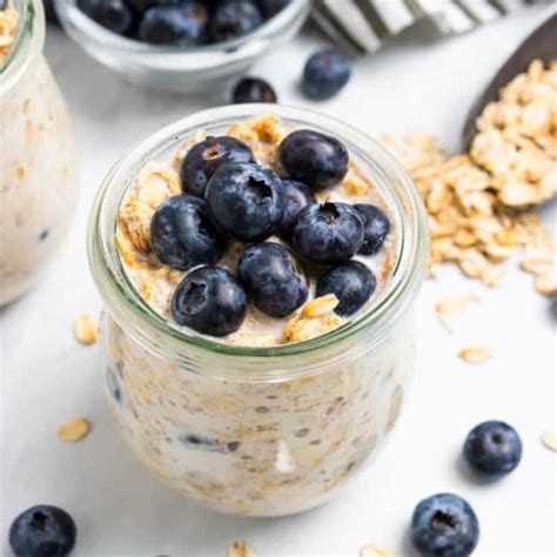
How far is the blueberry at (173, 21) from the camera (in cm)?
54.9
